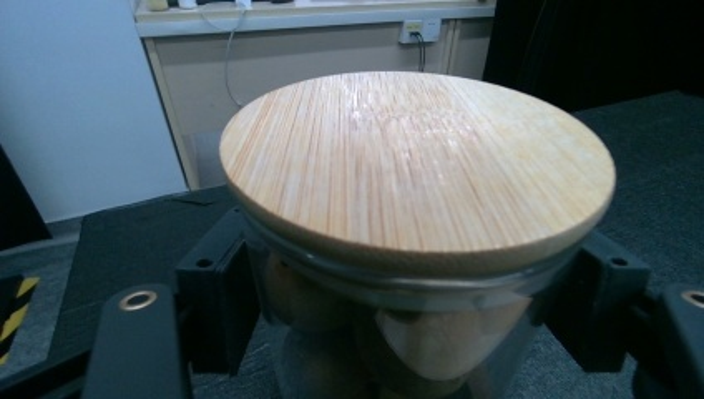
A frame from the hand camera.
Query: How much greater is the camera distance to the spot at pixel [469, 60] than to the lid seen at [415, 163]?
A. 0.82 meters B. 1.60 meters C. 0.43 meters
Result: B
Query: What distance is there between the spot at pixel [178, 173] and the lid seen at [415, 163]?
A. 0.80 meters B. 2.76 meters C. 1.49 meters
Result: C
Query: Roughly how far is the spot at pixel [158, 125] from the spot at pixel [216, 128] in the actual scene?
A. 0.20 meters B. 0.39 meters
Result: A
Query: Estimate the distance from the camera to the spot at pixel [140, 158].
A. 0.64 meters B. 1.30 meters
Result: B
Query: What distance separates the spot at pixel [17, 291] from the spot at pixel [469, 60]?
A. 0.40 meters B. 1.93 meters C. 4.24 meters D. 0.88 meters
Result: B
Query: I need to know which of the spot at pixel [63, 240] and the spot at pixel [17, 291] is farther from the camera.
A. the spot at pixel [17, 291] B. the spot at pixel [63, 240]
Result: B
